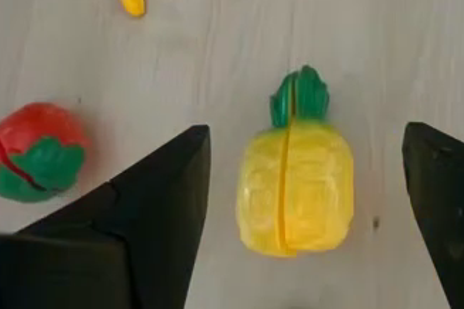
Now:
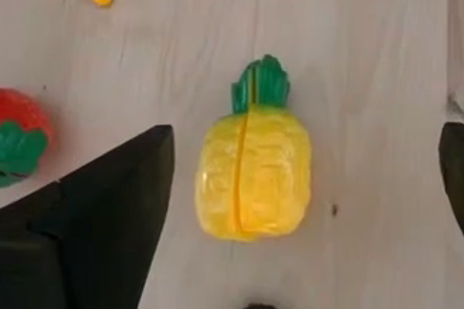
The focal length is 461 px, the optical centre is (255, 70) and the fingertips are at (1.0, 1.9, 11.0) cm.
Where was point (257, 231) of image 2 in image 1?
[301, 248]
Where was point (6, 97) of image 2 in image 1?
[43, 111]
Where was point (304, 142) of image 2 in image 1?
[346, 156]
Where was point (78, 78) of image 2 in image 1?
[112, 90]
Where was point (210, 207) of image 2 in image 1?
[254, 224]
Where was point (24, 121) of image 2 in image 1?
[62, 136]
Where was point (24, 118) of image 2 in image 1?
[62, 133]
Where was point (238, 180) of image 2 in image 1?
[282, 197]
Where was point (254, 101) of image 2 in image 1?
[294, 114]
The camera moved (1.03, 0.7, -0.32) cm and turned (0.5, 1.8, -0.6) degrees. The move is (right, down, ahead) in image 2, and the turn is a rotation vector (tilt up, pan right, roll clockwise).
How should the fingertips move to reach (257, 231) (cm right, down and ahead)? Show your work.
Same point in image 1: (301, 248)
Lens distortion: small
Without the rotation = (301, 248) rotated by (-0.5, -1.8, 0.6) degrees = (285, 253)
Disparity in x = 285 − 257 = 28 px
Pixels from centre = 285 − 255 = 30 px
Depth = (focal length × move right − pixels from centre × move ahead) / disparity = (461 × 1.03 − 30 × (-0.32)) / 28 = (474.83 − (-9.6)) / 28 = 484.43 / 28 = 17.3 cm
Right of the camera = (x − centre x) × depth / focal length = (257 − 255) × 17.3 / 461 = 0.1 cm
Down from the camera = (y − centre y) × depth / focal length = (231 − 70) × 17.3 / 461 = 6.0 cm
Offset = (right, down, depth) − fingertips = (0.1, 6.0, 17.3) − (1.0, 1.9, 11.0) = (-0.9, 4.1, 6.3) cm
Would closing now pinch that exact spot? no
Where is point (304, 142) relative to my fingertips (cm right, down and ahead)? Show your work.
Same point in image 1: (346, 156)
Lens distortion: small
Without the rotation = (346, 156) rotated by (-0.5, -1.8, 0.6) degrees = (330, 161)
Disparity in x = 330 − 304 = 26 px
Pixels from centre = 330 − 255 = 75 px
Depth = (focal length × move right − pixels from centre × move ahead) / disparity = (461 × 1.03 − 75 × (-0.32)) / 26 = (474.83 − (-24)) / 26 = 498.83 / 26 = 19.2 cm
Right of the camera = (x − centre x) × depth / focal length = (304 − 255) × 19.2 / 461 = 2.0 cm
Down from the camera = (y − centre y) × depth / focal length = (142 − 70) × 19.2 / 461 = 3.0 cm
Offset = (right, down, depth) − fingertips = (2.0, 3.0, 19.2) − (1.0, 1.9, 11.0) = (1.0, 1.1, 8.2) cm
Would closing now pinch that exact spot? no
